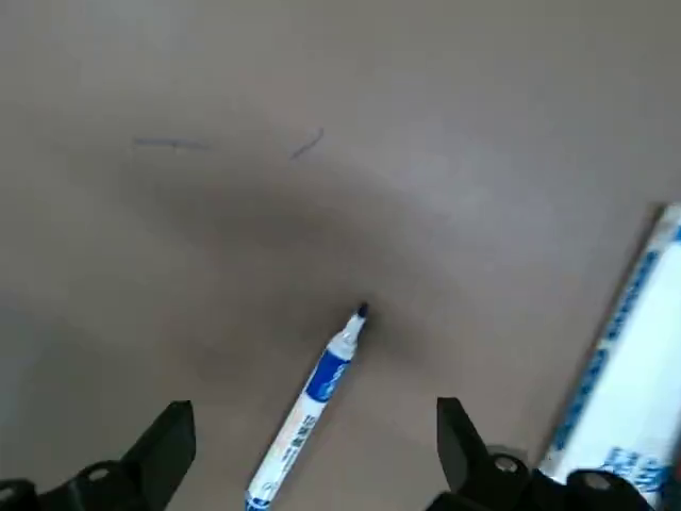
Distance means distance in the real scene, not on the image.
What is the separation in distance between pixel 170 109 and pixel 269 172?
6.3 centimetres

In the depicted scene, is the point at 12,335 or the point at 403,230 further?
the point at 12,335

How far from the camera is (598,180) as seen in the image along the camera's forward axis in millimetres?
202

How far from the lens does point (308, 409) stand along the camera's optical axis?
0.732 ft

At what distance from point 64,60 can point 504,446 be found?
319 mm

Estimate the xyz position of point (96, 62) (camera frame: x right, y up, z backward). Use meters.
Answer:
(-0.131, 0.104, -0.219)

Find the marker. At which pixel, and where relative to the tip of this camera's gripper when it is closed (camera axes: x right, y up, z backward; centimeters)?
(309, 400), offset (-0.9, -2.3, -6.7)

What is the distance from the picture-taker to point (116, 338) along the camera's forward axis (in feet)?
0.787

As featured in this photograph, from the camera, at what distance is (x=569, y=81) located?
19.8 cm

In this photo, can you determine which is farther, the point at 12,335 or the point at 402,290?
the point at 12,335

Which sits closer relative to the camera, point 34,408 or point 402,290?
point 402,290

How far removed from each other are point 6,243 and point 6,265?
0.013 m

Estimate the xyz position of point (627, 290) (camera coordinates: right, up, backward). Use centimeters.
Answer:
(14.3, -1.6, -20.5)

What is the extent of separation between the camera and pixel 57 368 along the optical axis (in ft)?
0.808

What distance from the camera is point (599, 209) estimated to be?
20.4cm

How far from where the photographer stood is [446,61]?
20.2cm

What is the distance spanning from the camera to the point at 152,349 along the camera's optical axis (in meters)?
0.239

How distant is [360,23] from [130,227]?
0.164 meters
